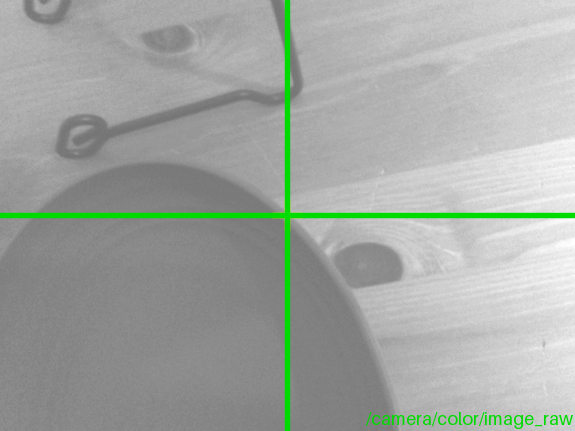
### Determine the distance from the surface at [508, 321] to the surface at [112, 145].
19.9cm

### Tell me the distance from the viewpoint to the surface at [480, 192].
24.2cm

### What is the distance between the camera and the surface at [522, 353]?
23.3cm

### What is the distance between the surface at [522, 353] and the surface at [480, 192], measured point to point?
7.1cm

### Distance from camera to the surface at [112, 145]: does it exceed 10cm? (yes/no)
yes

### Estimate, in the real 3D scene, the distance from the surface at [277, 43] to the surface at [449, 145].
9.4cm

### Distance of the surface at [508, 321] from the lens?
23.5cm

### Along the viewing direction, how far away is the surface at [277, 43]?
26.2cm

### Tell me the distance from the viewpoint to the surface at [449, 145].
24.6cm

